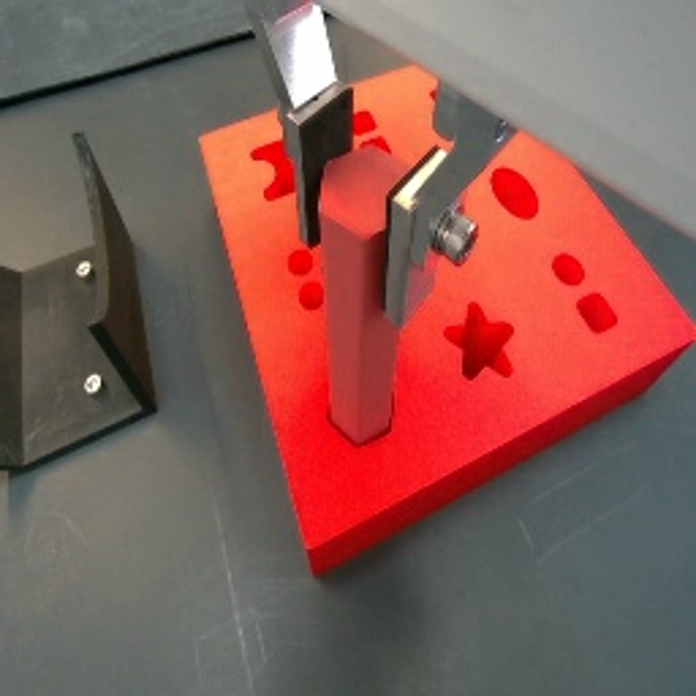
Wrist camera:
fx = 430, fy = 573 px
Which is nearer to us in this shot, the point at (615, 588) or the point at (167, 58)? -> It looks like the point at (615, 588) is nearer.
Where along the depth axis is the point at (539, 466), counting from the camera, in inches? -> It's 9.9 inches away.
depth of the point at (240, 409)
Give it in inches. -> Roughly 10.5 inches.
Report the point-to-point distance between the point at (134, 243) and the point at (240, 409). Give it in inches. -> I get 5.6 inches.
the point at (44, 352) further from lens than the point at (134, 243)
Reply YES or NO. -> NO
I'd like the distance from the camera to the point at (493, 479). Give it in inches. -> Roughly 9.8 inches from the viewpoint.
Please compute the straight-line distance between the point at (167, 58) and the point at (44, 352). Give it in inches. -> Around 10.5 inches.
